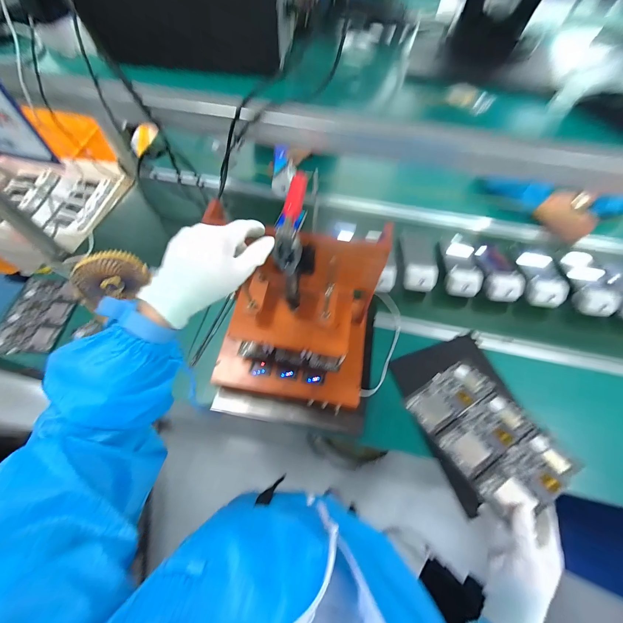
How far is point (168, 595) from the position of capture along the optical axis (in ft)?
0.632

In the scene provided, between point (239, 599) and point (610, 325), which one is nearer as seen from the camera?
point (239, 599)

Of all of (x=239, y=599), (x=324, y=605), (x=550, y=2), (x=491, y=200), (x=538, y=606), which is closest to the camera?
(x=239, y=599)

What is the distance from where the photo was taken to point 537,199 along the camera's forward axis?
999mm

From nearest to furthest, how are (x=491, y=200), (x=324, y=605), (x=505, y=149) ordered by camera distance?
(x=324, y=605)
(x=505, y=149)
(x=491, y=200)

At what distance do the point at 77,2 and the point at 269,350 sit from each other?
1.811 feet

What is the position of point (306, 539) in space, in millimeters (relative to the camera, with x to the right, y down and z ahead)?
(-5, 198, 243)

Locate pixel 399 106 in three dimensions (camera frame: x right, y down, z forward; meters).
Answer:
(0.345, -0.809, 1.099)

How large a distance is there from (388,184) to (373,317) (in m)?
0.848

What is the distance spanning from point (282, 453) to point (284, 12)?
59.17 inches

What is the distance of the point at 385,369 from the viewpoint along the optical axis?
69.9 cm

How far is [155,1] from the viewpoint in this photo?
427mm

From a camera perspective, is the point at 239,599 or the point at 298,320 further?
the point at 298,320

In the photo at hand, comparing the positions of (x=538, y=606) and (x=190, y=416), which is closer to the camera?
(x=538, y=606)

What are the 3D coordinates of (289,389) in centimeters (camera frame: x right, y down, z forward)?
(-4.8, 16.9, 60.6)

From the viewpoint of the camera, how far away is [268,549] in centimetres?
23.9

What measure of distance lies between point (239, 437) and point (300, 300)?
3.737 feet

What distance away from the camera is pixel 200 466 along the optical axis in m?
1.346

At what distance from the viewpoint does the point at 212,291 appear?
29.5cm

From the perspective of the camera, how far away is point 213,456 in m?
1.363

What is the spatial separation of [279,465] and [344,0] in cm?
160.3

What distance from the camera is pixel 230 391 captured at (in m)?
0.636

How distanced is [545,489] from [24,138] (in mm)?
960
